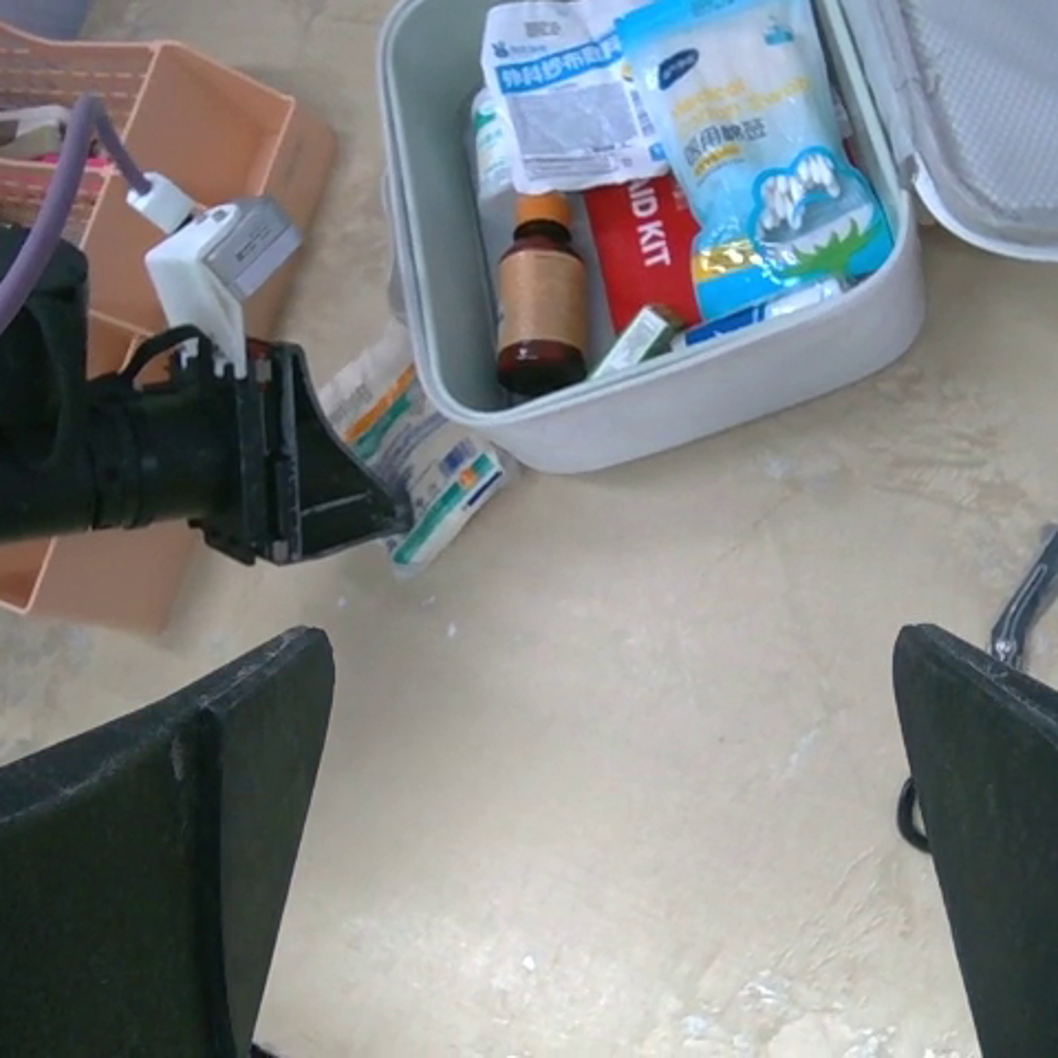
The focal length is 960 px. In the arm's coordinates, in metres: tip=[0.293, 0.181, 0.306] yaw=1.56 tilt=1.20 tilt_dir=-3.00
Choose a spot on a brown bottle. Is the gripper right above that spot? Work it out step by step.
Brown bottle: pixel (543, 265)
Where the gripper would land: (860, 752)
Offset right in the picture ≈ -0.129 m
Offset up in the picture ≈ 0.233 m
Picture right, in the arm's axes = (cos(yaw), sin(yaw)) = (cos(1.56), sin(1.56)) = (0.011, 1.000)
Picture up, in the arm's axes = (-sin(yaw), cos(yaw)) = (-1.000, 0.011)
Move = offset right × picture right + offset up × picture up = -0.129 × (0.011, 1.000) + 0.233 × (-1.000, 0.011) = (-0.234, -0.126) m
Goal = tip + move = (0.293, 0.181) + (-0.234, -0.126) = (0.059, 0.055) m
Distance to move = √((-0.234)² + (-0.126)²) = 0.266 m
Lined up (within 0.02 m)? 0.266 ≥ 0.02, so no
